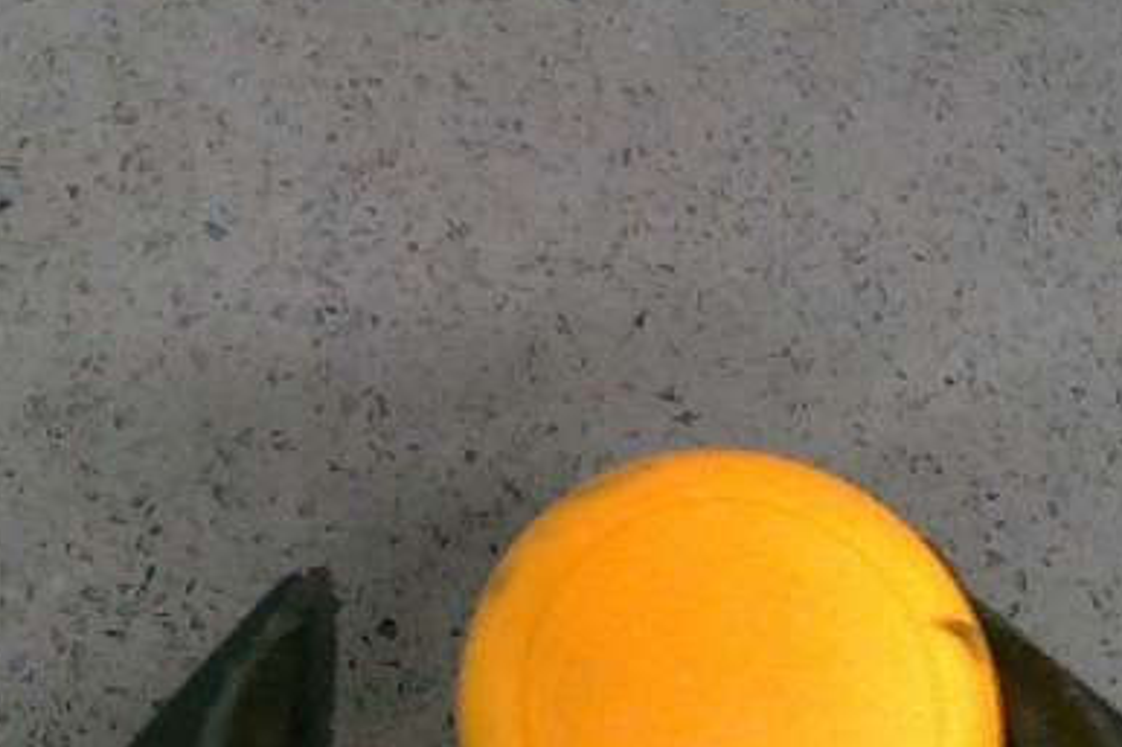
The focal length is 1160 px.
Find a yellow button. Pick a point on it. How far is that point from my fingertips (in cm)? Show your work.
Where the fingertips would meet: pixel (589, 595), depth ≈ 10.2 cm
Yellow button: pixel (731, 725), depth ≈ 7.8 cm
Ahead = object depth - fingertip depth = 7.8 - 10.2 = -2.4 cm
Right of the fingertips ≈ 0.7 cm
Down from the fingertips ≈ 0.4 cm
Distance = √(ahead² + right² + down²) = √((-2.4)² + 0.7² + 0.4²) = 2.5 cm
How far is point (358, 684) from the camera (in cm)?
15.8
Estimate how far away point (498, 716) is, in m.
0.081
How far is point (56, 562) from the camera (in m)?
0.159
